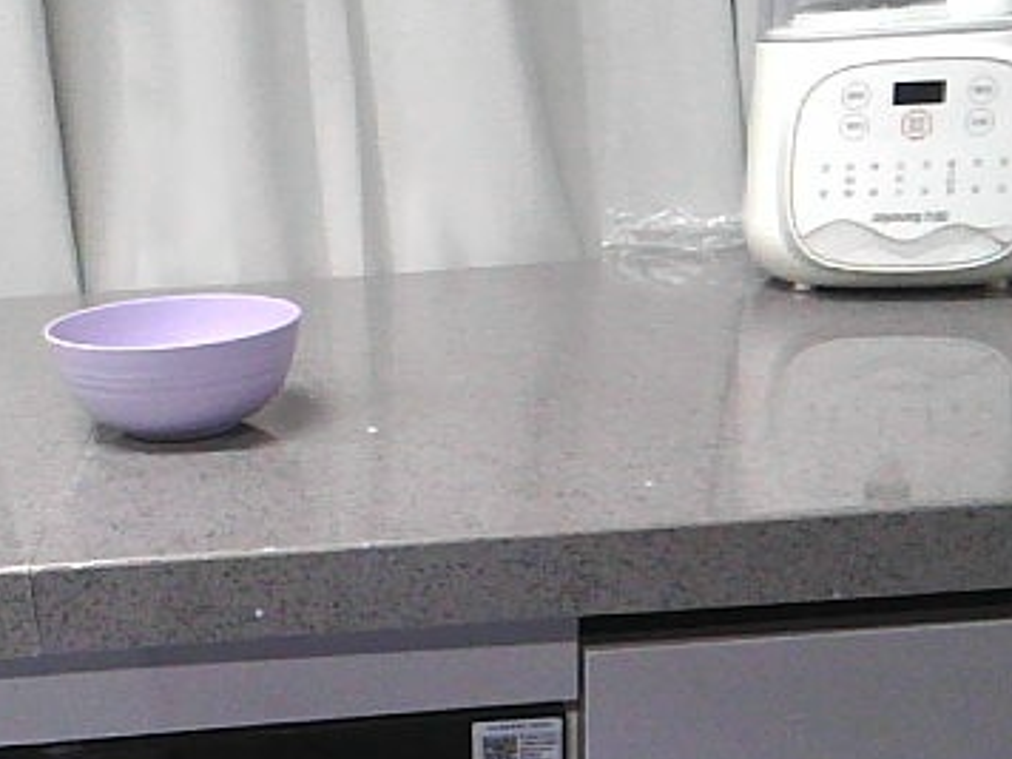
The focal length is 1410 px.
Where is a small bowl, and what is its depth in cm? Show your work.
Location: (171, 368)
Endpoints: (65, 377), (291, 357)
Apparent size = √((291 - 65)² + (377 - 357)²) = 227 px
Real size ≈ 11.3 cm
Distance from the camera = focal length · real size / apparent size = 1410 · 11.3 / 227 = 70.2 cm
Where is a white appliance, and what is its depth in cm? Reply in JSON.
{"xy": [916, 52], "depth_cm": 87.7}
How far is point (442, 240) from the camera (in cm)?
117.5
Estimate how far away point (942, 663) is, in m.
0.612
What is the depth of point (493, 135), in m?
1.142
